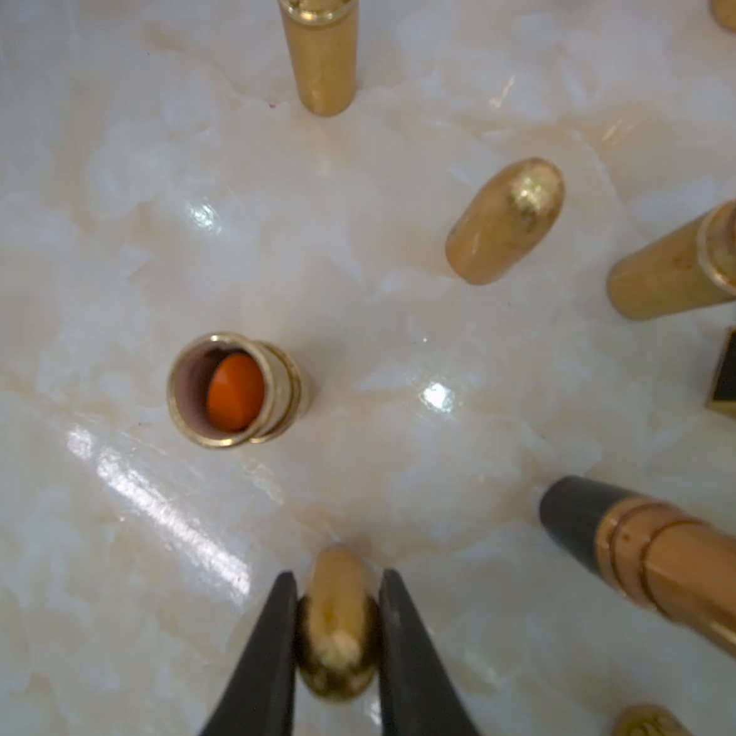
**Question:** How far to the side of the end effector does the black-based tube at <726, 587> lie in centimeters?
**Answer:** right by 5.6

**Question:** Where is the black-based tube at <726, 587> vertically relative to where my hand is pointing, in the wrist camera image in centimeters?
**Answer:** up by 3.3

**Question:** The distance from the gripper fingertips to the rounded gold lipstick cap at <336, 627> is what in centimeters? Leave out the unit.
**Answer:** 1.9

